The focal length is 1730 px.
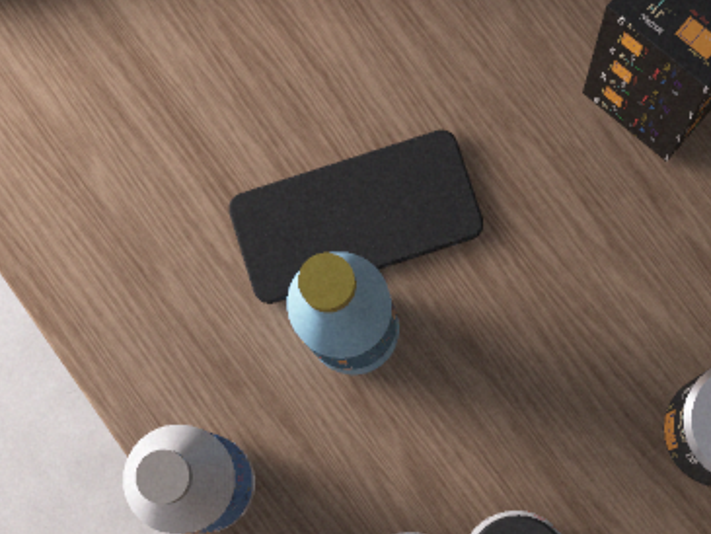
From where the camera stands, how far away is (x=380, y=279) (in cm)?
99.9

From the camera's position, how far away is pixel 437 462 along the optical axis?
1.12m

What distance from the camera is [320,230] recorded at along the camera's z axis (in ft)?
3.75

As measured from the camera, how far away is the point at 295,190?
3.767ft

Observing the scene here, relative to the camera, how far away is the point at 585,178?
3.758ft

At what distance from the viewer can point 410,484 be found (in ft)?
3.69

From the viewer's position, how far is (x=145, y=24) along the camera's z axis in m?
1.18

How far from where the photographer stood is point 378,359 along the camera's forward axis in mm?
1099

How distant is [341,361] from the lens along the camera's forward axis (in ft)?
3.42
